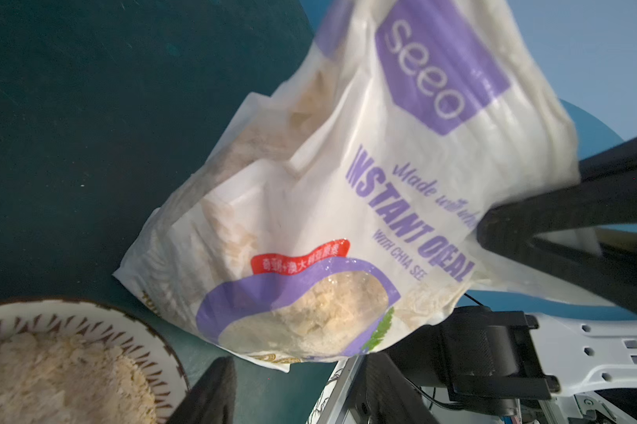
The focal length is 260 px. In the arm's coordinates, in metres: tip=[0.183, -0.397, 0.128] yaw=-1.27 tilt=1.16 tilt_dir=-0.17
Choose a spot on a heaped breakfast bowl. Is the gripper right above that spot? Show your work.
Heaped breakfast bowl: pixel (63, 361)
Where the gripper would land: (171, 358)
Offset right in the picture ~ -0.059 m
Offset up in the picture ~ -0.001 m
Picture right, in the arm's axes = (cos(yaw), sin(yaw)) = (cos(-1.27), sin(-1.27)) = (0.296, -0.955)
Picture up, in the arm's axes = (-sin(yaw), cos(yaw)) = (0.955, 0.296)
Move = offset right * picture right + offset up * picture up = -0.059 * (0.296, -0.955) + (-0.001) * (0.955, 0.296) = (-0.018, 0.056) m
Goal = tip + move = (0.183, -0.397) + (-0.018, 0.056) = (0.165, -0.341) m
Distance to move = sqrt((-0.018)**2 + 0.056**2) = 0.059 m
Lined up (within 0.02 m)? 0.059 >= 0.02, so no
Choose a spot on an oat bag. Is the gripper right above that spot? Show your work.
Oat bag: pixel (300, 255)
Where the gripper would land: (171, 358)
Offset right in the picture ~ -0.012 m (as if seen from straight overhead; perspective puts the point's pixel right of the landing spot)
Offset up in the picture ~ 0.030 m
Picture right, in the arm's axes = (cos(yaw), sin(yaw)) = (cos(-1.27), sin(-1.27)) = (0.296, -0.955)
Picture up, in the arm's axes = (-sin(yaw), cos(yaw)) = (0.955, 0.296)
Move = offset right * picture right + offset up * picture up = -0.012 * (0.296, -0.955) + 0.030 * (0.955, 0.296) = (0.025, 0.020) m
Goal = tip + move = (0.183, -0.397) + (0.025, 0.020) = (0.208, -0.377) m
Distance to move = sqrt(0.025**2 + 0.020**2) = 0.032 m
Lined up (within 0.02 m)? 0.032 >= 0.02, so no
